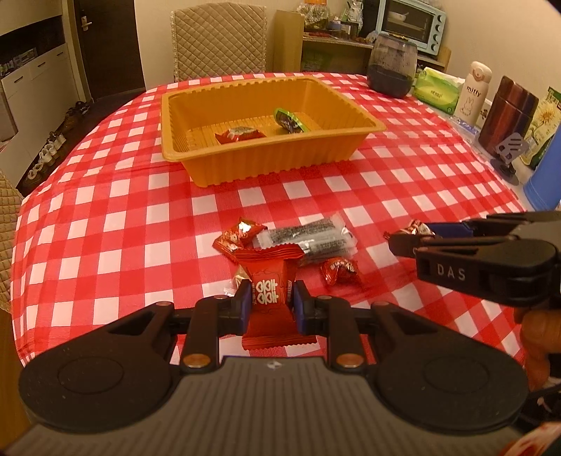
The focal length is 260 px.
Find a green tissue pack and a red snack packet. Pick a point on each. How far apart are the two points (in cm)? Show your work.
Green tissue pack: at (437, 89), depth ≈ 56.5 cm
Red snack packet: at (269, 268), depth ≈ 14.7 cm
Offset across the image ≈ 61.5 cm
Depth offset = 56.5 − 14.7 = 41.8 cm
Distance = √(offset across the image² + depth offset²) = √(61.5² + 41.8²) = 74.4 cm
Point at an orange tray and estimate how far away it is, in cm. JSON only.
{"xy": [193, 114], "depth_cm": 39.0}
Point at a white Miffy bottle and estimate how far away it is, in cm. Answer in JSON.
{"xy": [476, 86], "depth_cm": 42.7}
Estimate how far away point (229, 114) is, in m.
0.411
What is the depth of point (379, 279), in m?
0.234
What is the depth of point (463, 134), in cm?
46.0
